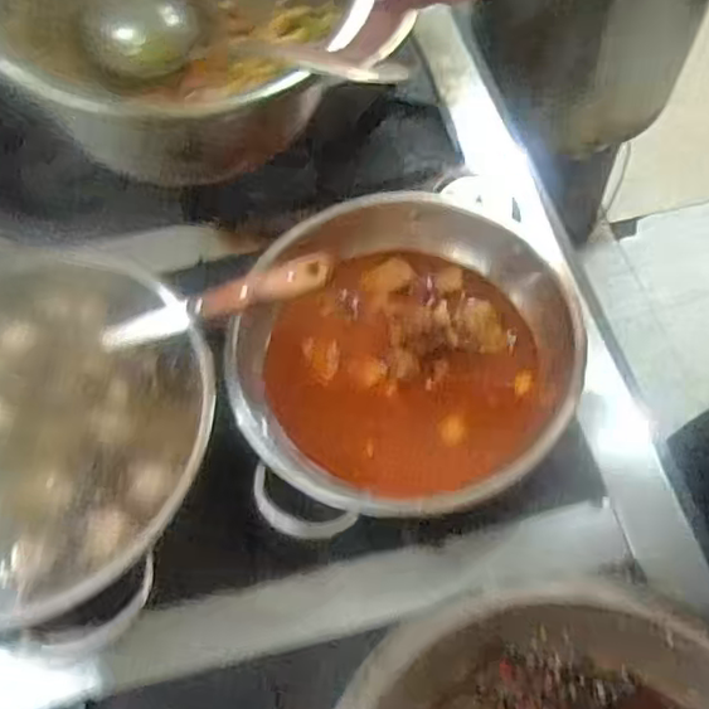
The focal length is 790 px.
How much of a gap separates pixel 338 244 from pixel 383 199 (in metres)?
0.055

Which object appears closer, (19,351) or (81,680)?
(81,680)

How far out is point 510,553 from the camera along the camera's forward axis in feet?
1.967

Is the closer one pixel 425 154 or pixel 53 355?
pixel 53 355

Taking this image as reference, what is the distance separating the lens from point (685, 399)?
1.428 metres

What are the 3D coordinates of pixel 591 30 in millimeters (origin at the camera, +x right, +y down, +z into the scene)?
(321, -438, 1043)

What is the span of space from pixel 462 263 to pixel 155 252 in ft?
0.953

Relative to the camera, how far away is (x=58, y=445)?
0.613 m

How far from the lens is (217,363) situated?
58.4 centimetres

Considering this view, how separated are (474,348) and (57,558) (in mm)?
349

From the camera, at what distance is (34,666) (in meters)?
0.595

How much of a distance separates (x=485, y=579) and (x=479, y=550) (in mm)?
22

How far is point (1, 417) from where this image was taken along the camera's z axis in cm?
62.4

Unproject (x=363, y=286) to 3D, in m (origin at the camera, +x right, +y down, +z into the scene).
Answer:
(0.008, -0.060, 0.690)

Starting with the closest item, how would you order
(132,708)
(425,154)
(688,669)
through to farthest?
(688,669) → (132,708) → (425,154)

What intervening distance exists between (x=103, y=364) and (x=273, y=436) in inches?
6.61

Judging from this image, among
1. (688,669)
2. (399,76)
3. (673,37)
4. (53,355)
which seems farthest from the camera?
(673,37)

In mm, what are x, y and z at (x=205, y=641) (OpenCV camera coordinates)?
(-106, 202, 584)

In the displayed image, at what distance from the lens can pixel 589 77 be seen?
1111 mm

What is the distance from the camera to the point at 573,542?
0.605m

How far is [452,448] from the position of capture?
600mm

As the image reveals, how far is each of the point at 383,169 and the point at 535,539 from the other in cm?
38.6
